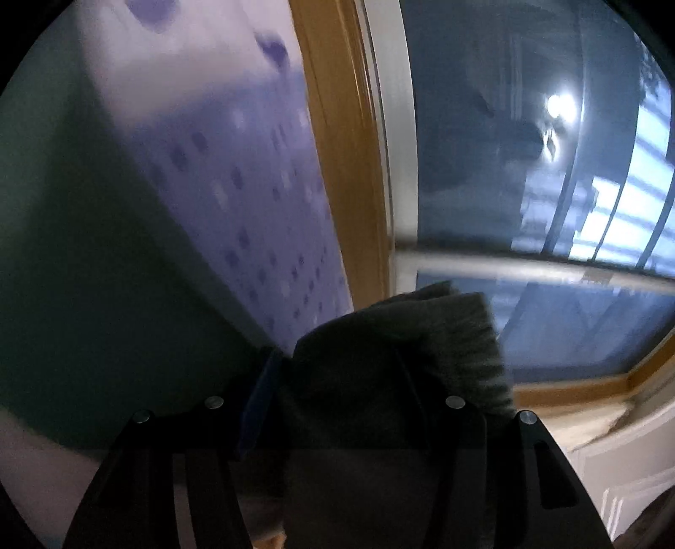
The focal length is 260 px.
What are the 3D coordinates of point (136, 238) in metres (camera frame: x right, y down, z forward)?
(-0.088, -0.020, 0.087)

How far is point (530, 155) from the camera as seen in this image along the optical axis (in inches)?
13.06

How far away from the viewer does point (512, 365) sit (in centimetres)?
80.4

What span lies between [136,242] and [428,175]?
455 millimetres

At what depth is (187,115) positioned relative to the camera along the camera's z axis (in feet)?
0.32

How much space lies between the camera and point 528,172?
0.36 metres

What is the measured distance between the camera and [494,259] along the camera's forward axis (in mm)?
506

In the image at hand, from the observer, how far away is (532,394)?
2.799 ft

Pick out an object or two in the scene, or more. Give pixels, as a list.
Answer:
- window [527,168]

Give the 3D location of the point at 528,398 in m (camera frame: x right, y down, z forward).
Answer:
(0.873, 0.519, 0.855)

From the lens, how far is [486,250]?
0.51 m

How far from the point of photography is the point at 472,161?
37.9 centimetres
